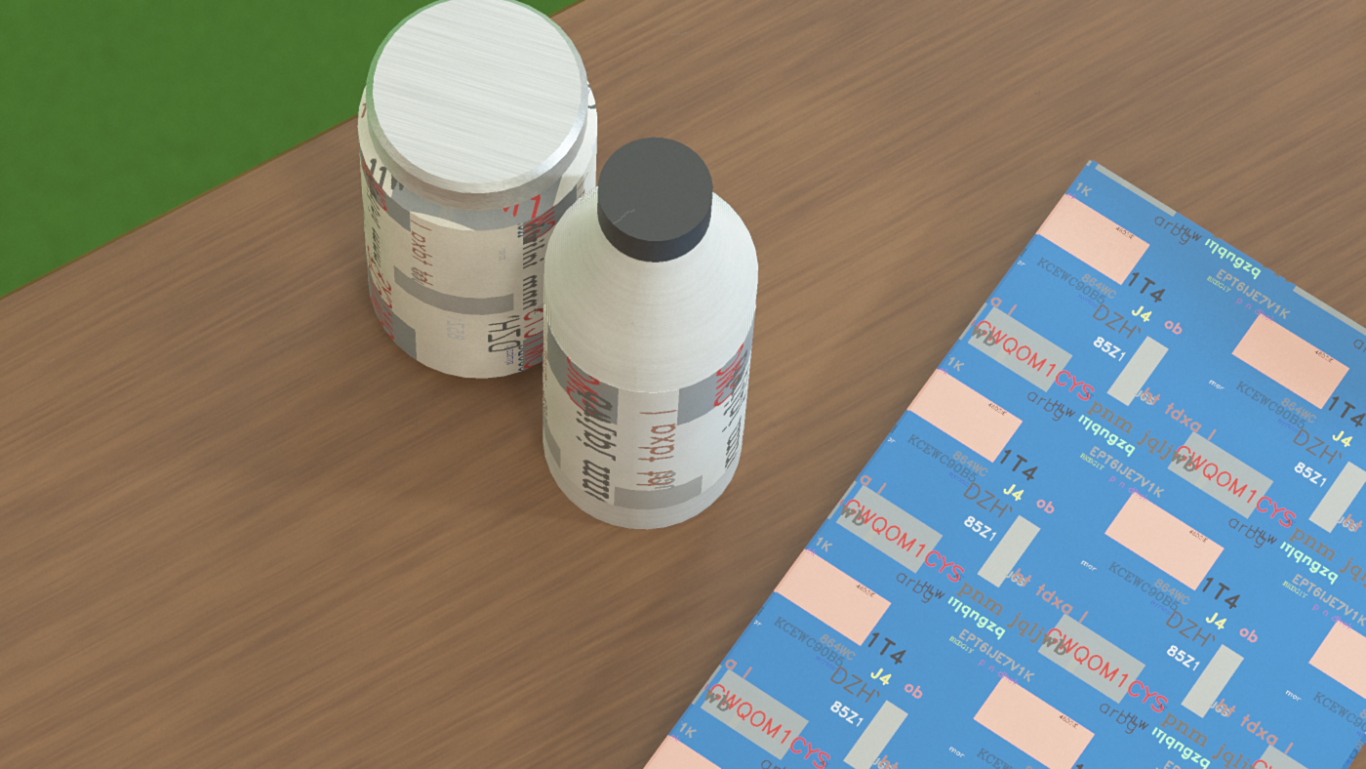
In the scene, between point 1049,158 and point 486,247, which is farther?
point 1049,158

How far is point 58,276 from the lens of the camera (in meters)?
1.523

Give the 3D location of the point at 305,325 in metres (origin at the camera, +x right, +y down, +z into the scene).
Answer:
(-0.110, -0.017, 1.519)

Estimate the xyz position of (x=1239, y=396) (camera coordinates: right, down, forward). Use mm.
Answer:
(159, 3, 1492)

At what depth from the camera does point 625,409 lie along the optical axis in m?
1.419

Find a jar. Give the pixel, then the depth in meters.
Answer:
(470,179), 1.400 meters

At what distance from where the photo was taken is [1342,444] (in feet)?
4.879

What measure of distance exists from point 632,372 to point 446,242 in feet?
0.227

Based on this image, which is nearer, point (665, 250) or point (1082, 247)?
point (665, 250)

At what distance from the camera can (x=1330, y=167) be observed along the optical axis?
1.549 m

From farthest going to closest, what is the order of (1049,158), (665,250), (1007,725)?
(1049,158) → (1007,725) → (665,250)

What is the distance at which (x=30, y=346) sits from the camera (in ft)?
4.967

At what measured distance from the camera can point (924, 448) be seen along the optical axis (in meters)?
1.483

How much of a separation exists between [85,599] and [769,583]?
194mm

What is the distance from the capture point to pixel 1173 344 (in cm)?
149.8

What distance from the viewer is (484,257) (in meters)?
1.432

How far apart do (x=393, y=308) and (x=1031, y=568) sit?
7.71 inches

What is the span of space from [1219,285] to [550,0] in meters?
0.884
